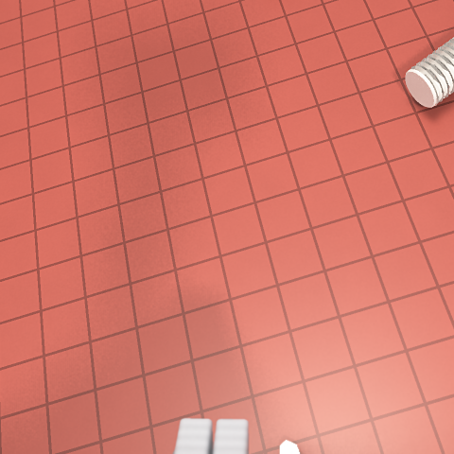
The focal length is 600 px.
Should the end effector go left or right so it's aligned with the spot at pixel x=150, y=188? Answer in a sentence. To bring the tool in line with the spot at pixel x=150, y=188, nudge it left.
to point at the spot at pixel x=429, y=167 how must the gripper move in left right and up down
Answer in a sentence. Aiming the tool tip at the spot at pixel x=429, y=167 without moving forward requires 2.5 in right and 0.2 in up.
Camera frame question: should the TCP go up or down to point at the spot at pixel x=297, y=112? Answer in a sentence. From the wrist cam's viewpoint, getting the tool on the spot at pixel x=297, y=112 means going up.
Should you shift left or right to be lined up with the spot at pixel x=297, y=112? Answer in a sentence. The lateral correction needed for the spot at pixel x=297, y=112 is to the right.
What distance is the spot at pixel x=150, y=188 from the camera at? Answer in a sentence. Seen from the camera, the spot at pixel x=150, y=188 lies at a depth of 8.8 in.
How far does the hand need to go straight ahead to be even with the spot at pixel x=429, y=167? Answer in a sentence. In the pointing direction, the distance still to close between the jaws and the spot at pixel x=429, y=167 is 4.5 in.
